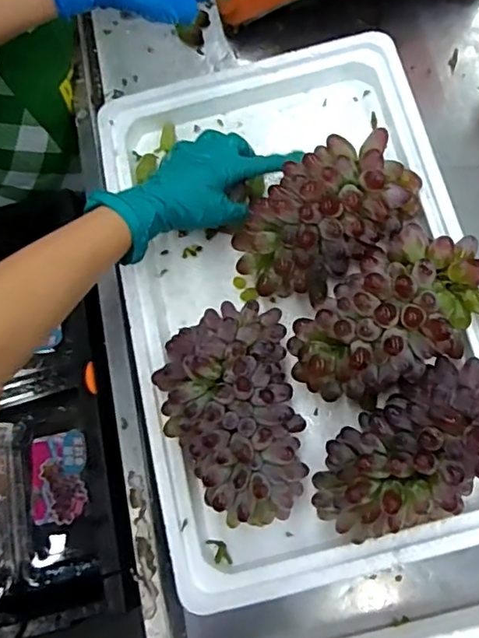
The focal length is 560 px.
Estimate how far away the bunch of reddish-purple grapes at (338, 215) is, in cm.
48.5
